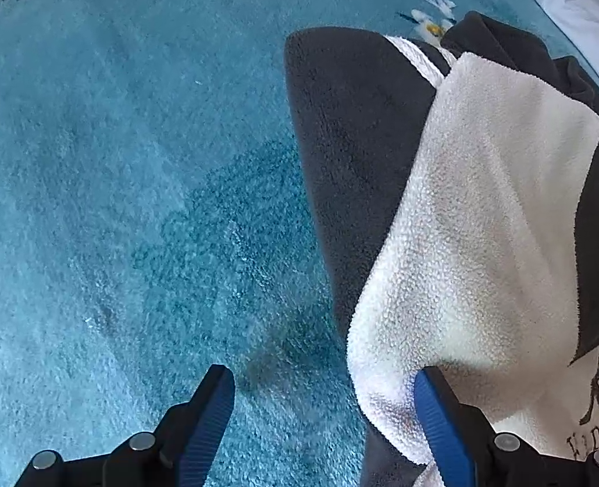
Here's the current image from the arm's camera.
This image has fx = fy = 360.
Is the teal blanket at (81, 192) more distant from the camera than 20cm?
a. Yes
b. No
b
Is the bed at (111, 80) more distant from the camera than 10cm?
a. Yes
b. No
a
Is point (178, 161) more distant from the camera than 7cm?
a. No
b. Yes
b
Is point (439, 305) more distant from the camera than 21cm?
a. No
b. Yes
a
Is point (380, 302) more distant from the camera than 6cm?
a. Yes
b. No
a
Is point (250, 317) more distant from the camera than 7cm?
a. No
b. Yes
b
